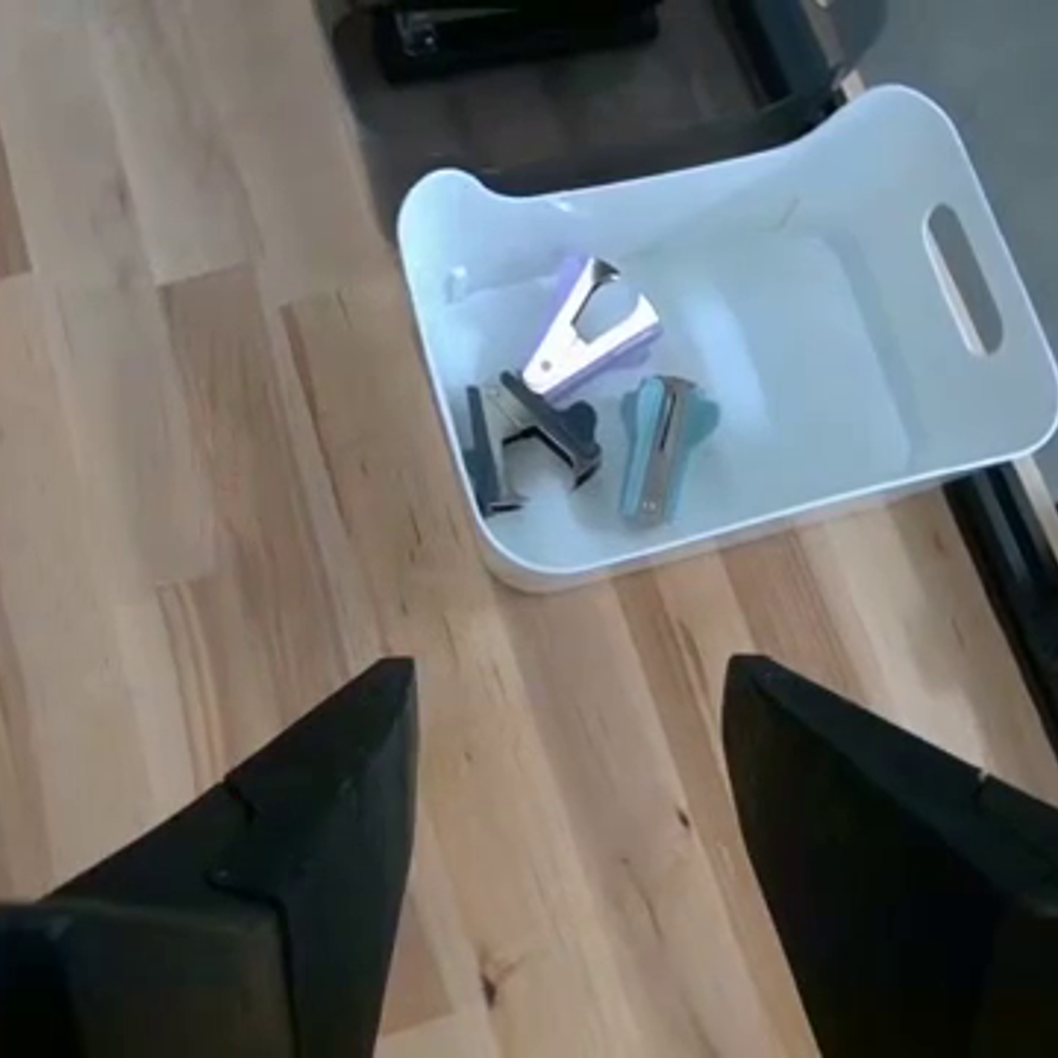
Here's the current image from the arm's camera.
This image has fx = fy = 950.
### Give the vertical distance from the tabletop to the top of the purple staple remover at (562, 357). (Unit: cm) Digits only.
2.5

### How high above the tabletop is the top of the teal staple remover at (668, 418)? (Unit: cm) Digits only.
3.2

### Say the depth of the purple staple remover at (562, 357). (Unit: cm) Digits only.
36.3

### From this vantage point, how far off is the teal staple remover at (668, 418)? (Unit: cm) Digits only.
34.8

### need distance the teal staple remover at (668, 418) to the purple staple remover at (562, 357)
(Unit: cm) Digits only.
4.8

